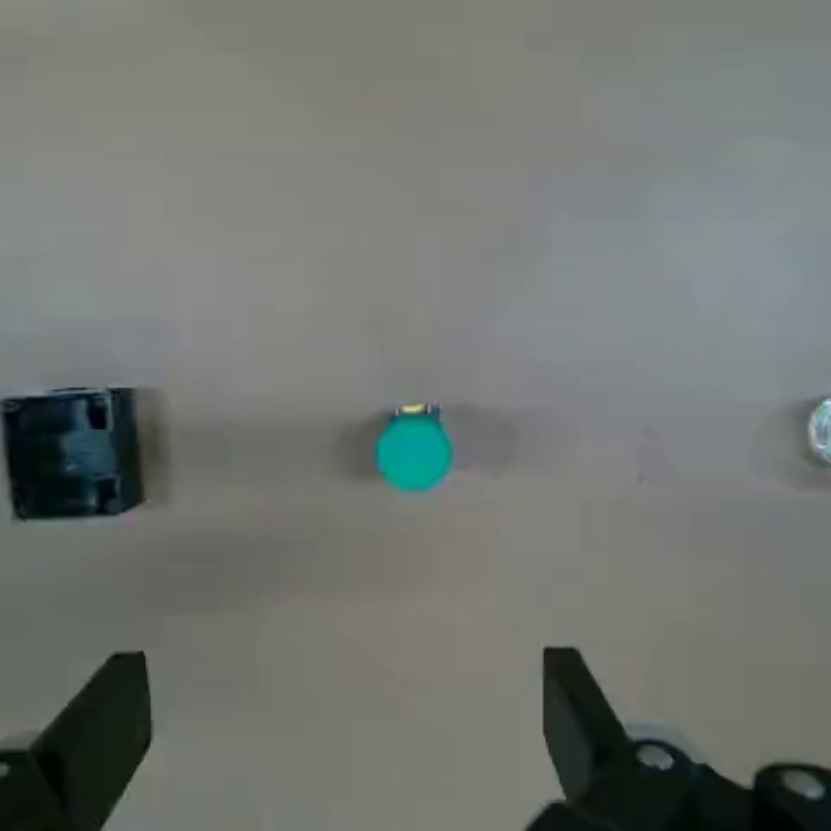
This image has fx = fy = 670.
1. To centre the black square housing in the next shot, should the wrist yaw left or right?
left
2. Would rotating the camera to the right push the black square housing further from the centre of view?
yes
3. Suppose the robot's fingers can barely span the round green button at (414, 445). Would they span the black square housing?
no
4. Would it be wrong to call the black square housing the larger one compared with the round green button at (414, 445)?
no
